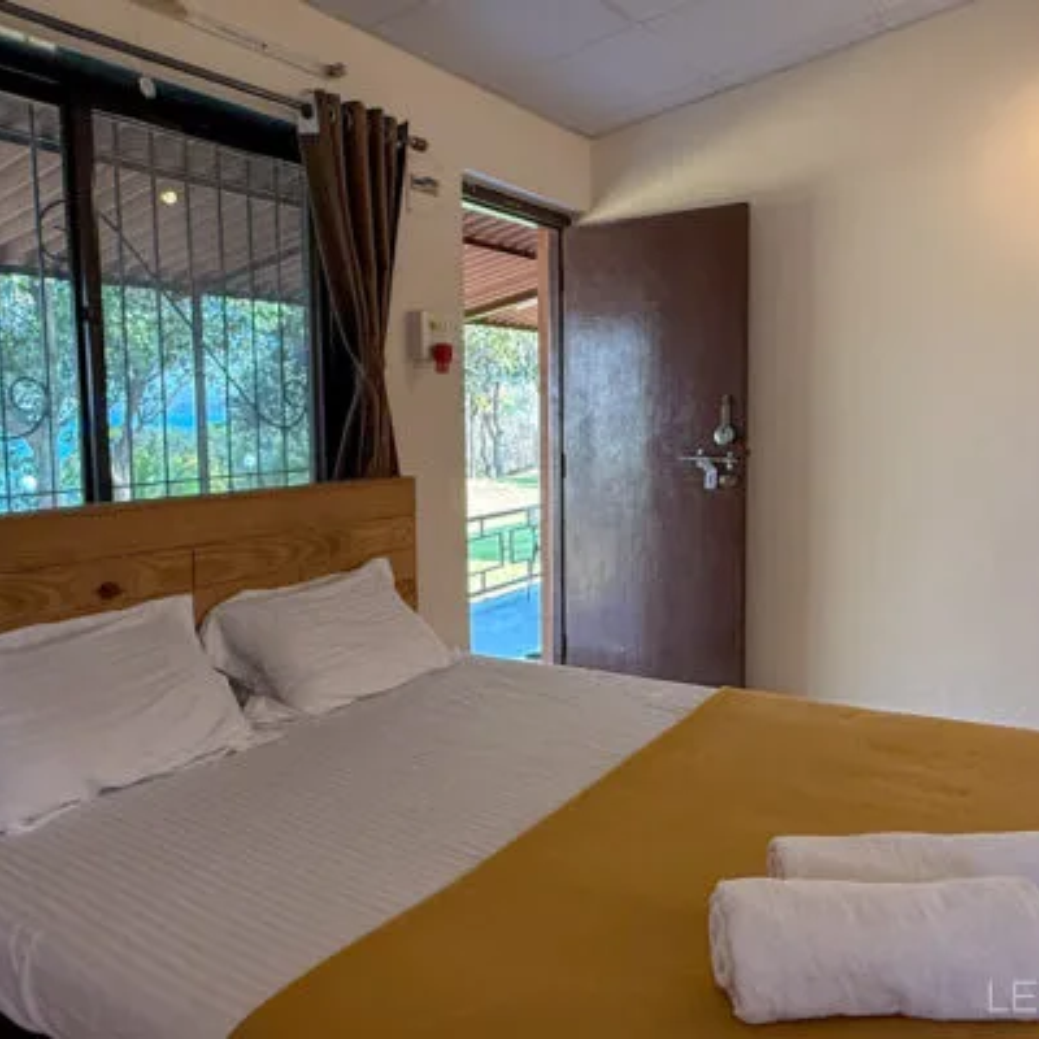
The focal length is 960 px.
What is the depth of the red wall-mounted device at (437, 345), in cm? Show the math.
Edges: (435, 313), (435, 372)
Actual size ≈ 19.4 cm
Apparent size = 372 - 313 = 59 px
Depth = focal length * actual size / apparent size = 960 * 19.4 / 59 = 315.7 cm
